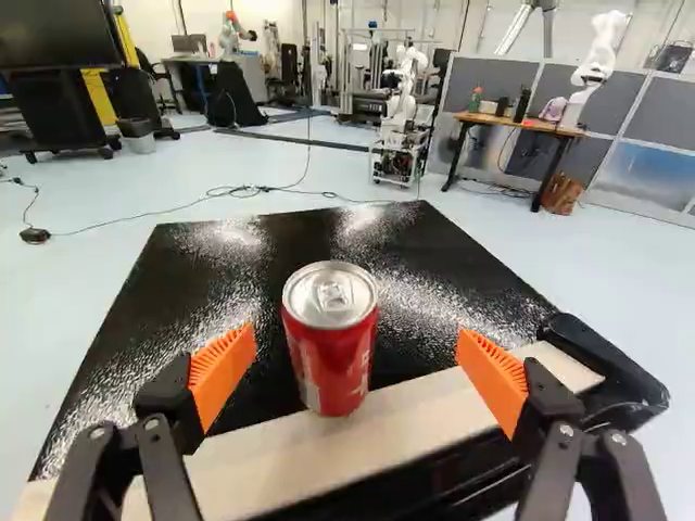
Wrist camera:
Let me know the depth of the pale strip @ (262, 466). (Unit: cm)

~16.7 centimeters

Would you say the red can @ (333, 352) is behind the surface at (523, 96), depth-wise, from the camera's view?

no

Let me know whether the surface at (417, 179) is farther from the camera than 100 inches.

yes

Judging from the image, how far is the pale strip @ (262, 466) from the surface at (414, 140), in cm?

~305.0 centimeters

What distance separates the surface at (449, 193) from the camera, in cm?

~283.3 centimeters

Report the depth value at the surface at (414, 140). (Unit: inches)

~107.7 inches

